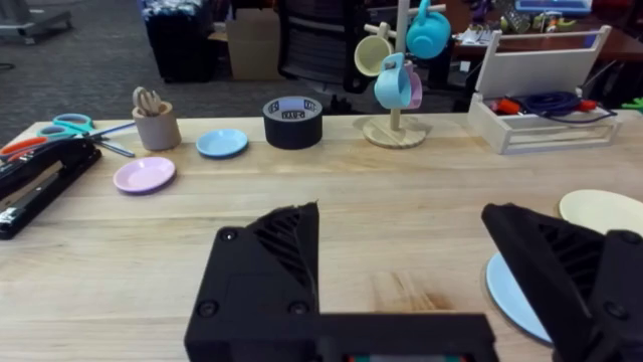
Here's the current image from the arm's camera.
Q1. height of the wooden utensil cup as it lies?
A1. approx. 6.0 cm

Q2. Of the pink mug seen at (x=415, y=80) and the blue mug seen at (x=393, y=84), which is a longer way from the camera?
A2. the pink mug

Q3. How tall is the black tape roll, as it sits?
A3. approx. 4.7 cm

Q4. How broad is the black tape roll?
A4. approx. 8.9 cm

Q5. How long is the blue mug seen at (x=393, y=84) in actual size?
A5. approx. 7.3 cm

